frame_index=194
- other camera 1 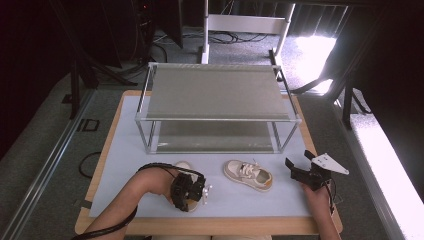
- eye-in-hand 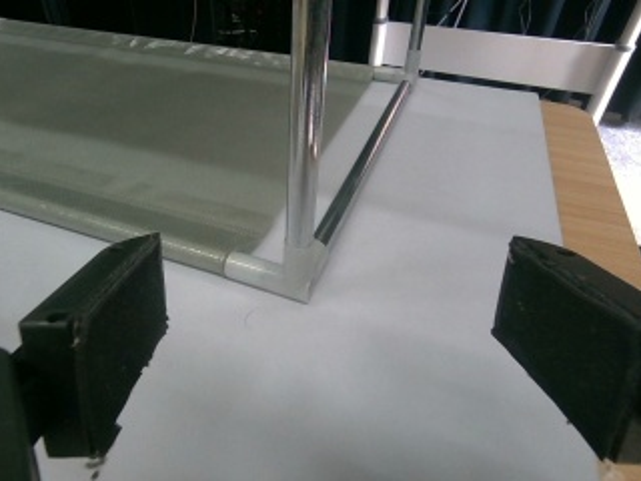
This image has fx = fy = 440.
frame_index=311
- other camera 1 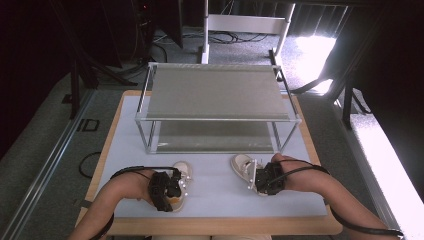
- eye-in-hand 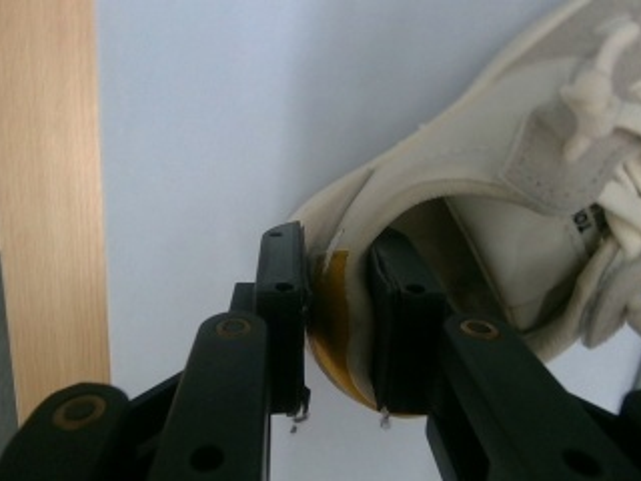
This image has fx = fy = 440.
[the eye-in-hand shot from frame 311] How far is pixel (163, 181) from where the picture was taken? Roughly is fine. 6 in
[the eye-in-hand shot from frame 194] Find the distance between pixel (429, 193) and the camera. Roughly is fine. 10 in
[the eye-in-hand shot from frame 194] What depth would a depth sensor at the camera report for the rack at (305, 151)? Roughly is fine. 5 in
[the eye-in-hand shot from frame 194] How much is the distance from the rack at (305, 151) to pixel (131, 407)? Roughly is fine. 4 in
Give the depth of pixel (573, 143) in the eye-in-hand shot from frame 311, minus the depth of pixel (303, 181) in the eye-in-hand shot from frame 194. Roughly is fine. -2 in
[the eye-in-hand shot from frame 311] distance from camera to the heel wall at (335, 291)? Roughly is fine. 4 in
